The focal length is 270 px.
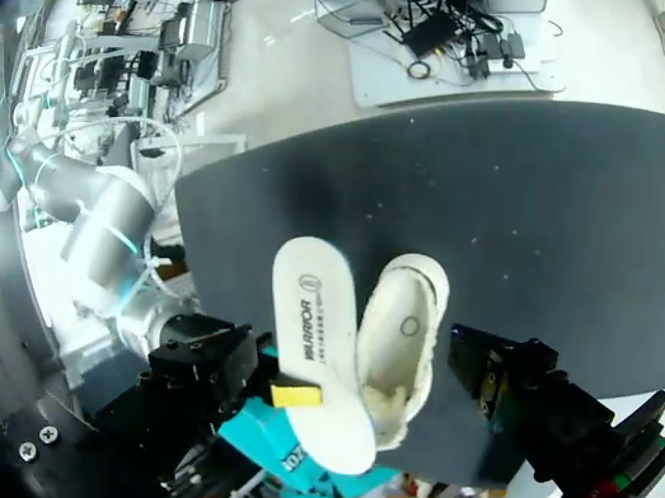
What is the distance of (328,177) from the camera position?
0.32 m

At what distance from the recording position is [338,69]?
0.99 meters

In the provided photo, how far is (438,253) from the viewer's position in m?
0.27

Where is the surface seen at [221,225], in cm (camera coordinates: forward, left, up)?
(49.2, 21.6, 4.4)

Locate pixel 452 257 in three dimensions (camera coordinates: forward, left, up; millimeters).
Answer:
(265, -126, -10)

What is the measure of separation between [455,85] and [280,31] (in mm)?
1034

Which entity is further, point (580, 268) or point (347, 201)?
point (347, 201)

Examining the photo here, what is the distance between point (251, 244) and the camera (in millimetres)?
451

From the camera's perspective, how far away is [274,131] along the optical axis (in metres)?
1.30

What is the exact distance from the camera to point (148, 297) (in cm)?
27.2

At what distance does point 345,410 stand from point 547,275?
0.23 metres

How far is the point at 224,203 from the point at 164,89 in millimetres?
2561

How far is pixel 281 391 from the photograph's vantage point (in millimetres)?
192

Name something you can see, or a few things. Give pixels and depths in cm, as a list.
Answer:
- insole (317, 358): 19.2 cm

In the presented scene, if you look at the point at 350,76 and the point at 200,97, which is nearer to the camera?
the point at 350,76

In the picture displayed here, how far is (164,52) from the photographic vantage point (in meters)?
1.38

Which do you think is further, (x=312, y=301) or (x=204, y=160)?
(x=204, y=160)

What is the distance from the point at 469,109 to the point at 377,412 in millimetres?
341
